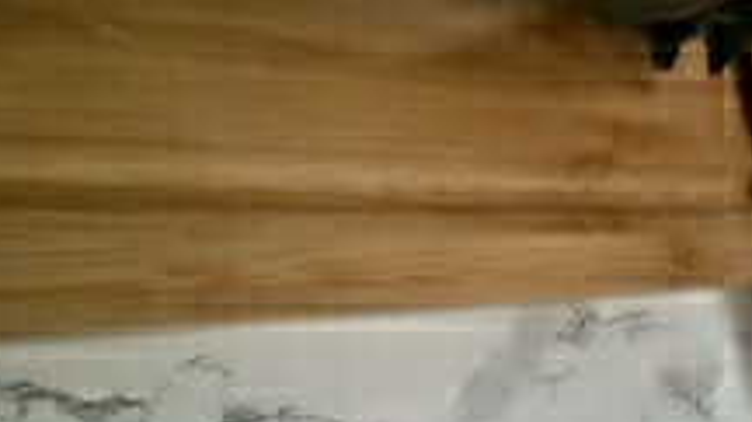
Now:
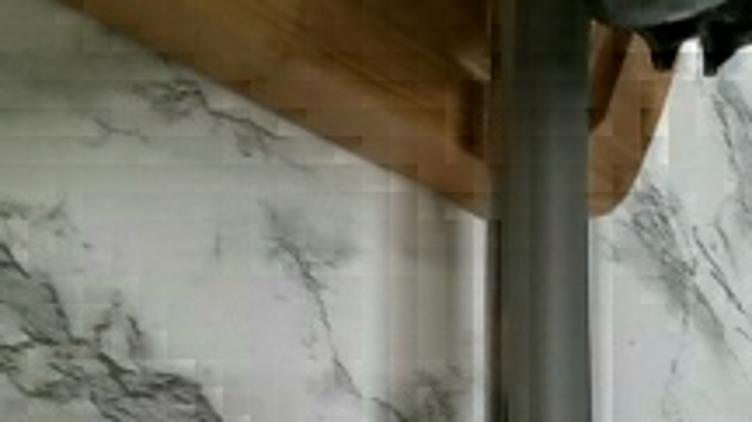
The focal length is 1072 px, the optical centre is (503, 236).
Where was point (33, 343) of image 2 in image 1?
out of view
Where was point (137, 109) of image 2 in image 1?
[564, 353]
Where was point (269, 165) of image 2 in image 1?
[649, 339]
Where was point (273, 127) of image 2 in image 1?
[641, 306]
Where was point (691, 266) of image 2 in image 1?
out of view
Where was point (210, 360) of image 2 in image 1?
out of view
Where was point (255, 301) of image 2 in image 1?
out of view
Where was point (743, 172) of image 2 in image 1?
out of view
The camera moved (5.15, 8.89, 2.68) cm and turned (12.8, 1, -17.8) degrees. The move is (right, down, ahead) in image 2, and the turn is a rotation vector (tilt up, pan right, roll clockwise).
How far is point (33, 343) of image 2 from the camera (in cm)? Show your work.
Match in image 1: out of view, so can't triangulate
Depth ~ 15.5 cm
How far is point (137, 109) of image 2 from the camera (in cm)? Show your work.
Match in image 1: (564, 353)
Lens distortion: small
With the camera's turn undone = (564, 353) rotated by (-12.8, -1, 17.8) degrees = (469, 613)
Disparity in y = 613 - 109 = 504 px
Pixels from centre = 613 - 236 = 377 px
Depth = (focal length * move down - pixels from centre * move ahead) / disparity = (1072 * 8.89 - 377 * 2.68) / 504 = (9530.08 - 1010.36) / 504 = 8519.72 / 504 = 16.9 cm
